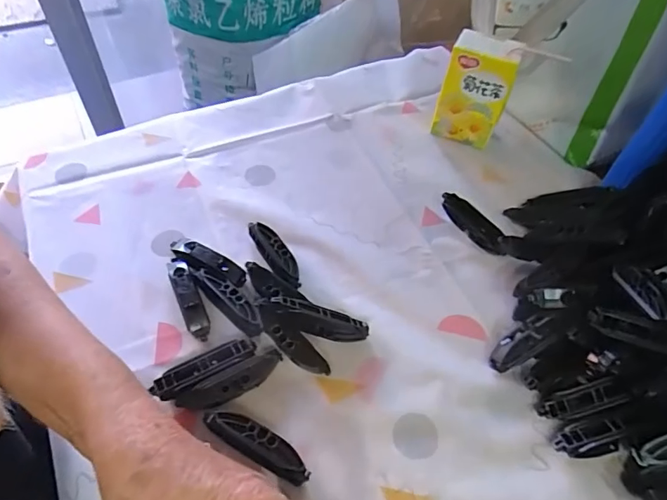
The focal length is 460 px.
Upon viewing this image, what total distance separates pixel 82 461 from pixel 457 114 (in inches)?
18.51

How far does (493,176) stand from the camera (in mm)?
493

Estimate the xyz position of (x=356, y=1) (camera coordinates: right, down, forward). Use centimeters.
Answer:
(3.9, -43.0, 79.9)

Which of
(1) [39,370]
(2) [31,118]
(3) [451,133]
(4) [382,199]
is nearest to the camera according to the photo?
(1) [39,370]

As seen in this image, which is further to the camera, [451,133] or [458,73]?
[451,133]

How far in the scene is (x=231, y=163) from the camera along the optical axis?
0.489 metres

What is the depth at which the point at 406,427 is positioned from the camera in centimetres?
34.0

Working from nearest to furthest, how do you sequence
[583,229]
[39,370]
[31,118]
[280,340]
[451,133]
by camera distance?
[39,370] → [280,340] → [583,229] → [451,133] → [31,118]

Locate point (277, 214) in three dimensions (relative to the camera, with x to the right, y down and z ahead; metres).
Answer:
(-0.056, -0.035, 0.453)

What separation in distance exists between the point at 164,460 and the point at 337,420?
0.506 feet

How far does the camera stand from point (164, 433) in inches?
8.71

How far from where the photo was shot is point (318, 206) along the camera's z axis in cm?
46.6

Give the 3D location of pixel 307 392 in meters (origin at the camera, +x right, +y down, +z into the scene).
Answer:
(-0.020, 0.108, 0.348)

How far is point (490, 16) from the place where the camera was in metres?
0.478

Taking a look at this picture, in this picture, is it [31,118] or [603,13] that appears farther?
[31,118]

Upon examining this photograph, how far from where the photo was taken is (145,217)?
0.441 m

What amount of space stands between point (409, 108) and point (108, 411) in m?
0.467

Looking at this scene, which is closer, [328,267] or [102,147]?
[328,267]

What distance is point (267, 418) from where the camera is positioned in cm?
33.6

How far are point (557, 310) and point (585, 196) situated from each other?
0.479 ft

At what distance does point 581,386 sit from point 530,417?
1.69 inches

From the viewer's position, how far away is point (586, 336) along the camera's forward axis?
0.353 m
